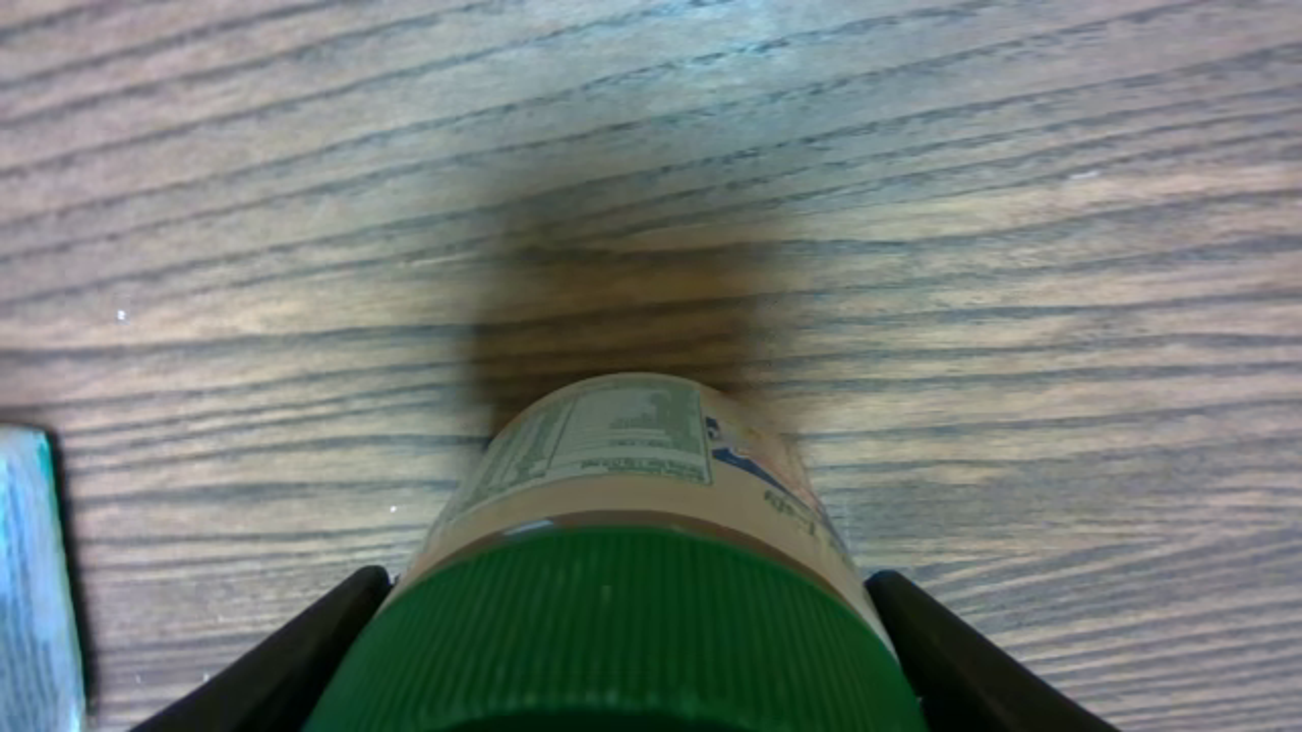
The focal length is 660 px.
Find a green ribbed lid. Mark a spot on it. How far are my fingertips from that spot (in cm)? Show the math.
Where the fingertips would meet: at (643, 604), depth ≈ 9.5 cm
Green ribbed lid: at (639, 627), depth ≈ 5.5 cm
Forward = object depth - fingertip depth = 5.5 - 9.5 = -4.0 cm
Right of the fingertips ≈ 0.0 cm
Down from the fingertips ≈ -1.3 cm
Distance = √(forward² + right² + down²) = √((-4.0)² + 0.0² + (-1.3)²) = 4.2 cm
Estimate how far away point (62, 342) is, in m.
0.126
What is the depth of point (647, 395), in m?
0.109
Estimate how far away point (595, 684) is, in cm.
5.1
